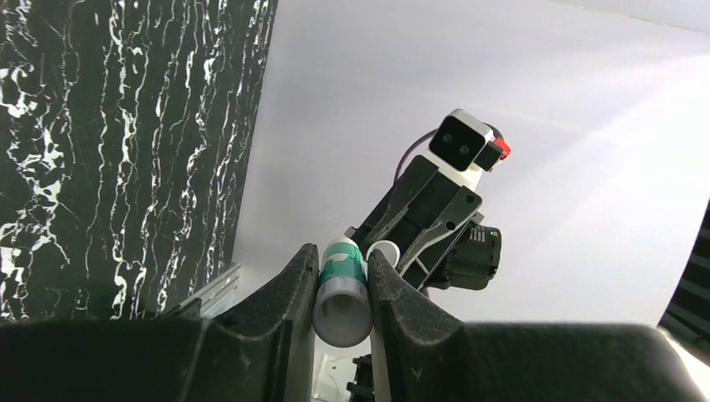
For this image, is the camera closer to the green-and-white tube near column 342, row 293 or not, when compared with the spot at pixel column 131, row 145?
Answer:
yep
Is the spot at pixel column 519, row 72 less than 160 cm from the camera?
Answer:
yep
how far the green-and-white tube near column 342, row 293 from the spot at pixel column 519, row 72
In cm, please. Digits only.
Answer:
79.0
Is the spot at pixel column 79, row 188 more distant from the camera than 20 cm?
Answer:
yep
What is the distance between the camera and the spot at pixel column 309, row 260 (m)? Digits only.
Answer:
0.119
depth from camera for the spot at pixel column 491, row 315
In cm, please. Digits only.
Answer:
81.8
